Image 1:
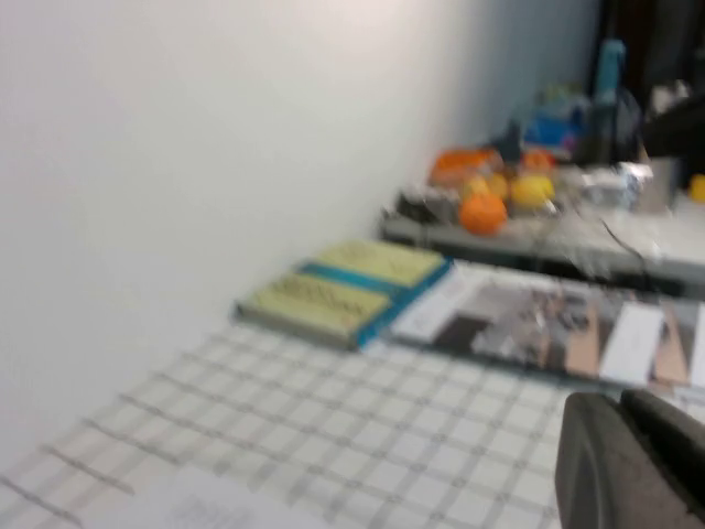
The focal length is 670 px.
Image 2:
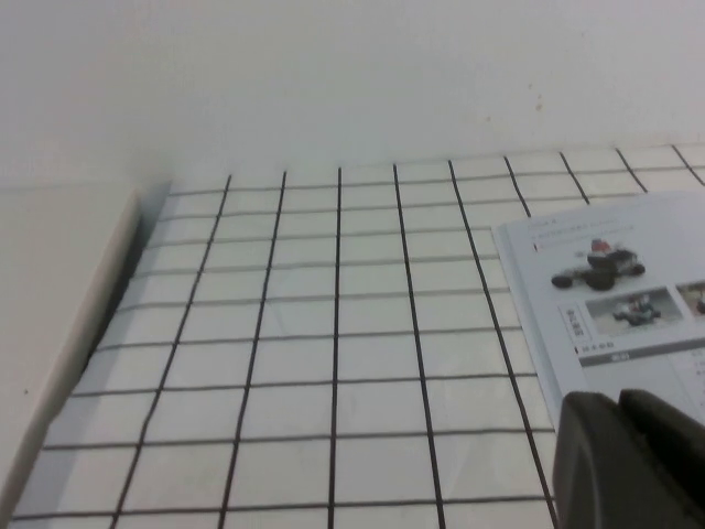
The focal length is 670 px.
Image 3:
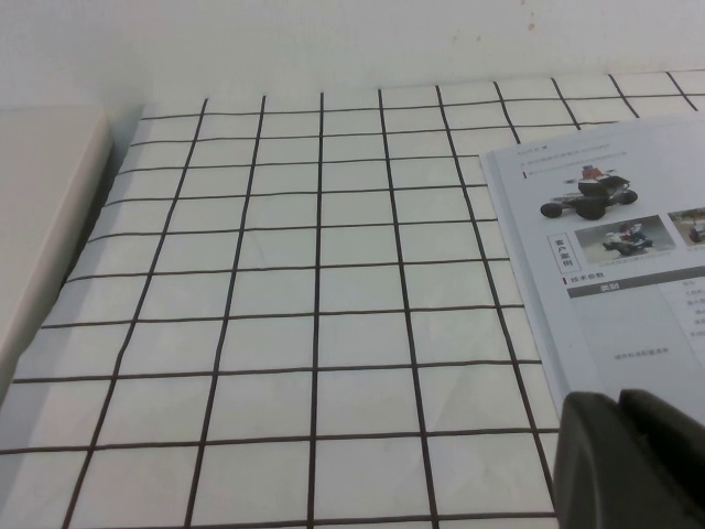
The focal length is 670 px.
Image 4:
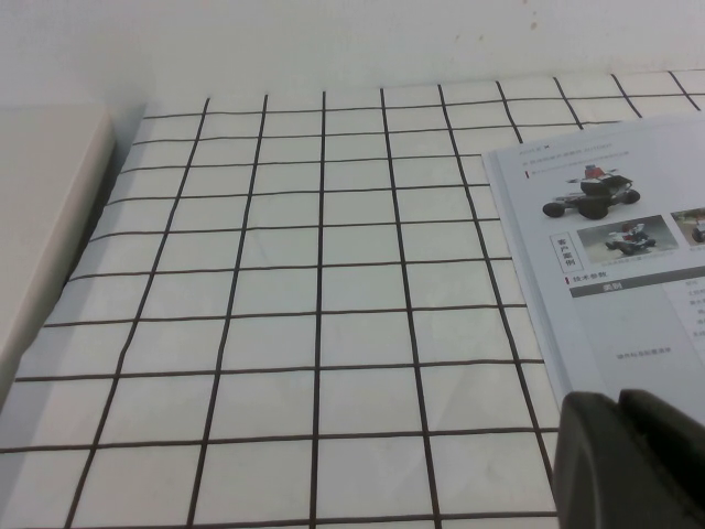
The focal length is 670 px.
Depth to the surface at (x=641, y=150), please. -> The camera is 0.436 m from the surface at (x=641, y=150).
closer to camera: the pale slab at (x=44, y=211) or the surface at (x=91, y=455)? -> The closer one is the surface at (x=91, y=455).
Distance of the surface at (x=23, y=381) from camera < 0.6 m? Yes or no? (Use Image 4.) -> yes
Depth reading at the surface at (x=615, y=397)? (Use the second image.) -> The depth is 0.343 m.
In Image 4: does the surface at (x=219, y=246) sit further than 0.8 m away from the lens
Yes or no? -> no
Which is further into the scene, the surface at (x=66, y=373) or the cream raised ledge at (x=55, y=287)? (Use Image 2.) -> The cream raised ledge at (x=55, y=287), it's more distant.
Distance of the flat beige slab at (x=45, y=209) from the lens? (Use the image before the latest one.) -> It's 0.445 m away.
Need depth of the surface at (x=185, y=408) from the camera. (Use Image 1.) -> Close to 0.693 m.
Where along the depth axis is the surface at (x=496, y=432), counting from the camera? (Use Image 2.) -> It's about 0.337 m away.
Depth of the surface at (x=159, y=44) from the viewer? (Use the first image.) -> It's about 0.680 m away.
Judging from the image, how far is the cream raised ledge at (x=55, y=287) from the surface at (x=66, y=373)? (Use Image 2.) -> I get 0.089 m.
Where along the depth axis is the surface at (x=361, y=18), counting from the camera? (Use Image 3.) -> Around 0.523 m.
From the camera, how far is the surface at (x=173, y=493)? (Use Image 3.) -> The depth is 0.279 m.
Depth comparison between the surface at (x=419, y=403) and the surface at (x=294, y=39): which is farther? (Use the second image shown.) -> The surface at (x=294, y=39) is further away.
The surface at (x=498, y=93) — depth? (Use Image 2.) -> The camera is 0.554 m from the surface at (x=498, y=93).
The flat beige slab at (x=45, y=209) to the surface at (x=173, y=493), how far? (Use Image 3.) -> Roughly 0.249 m in a straight line.
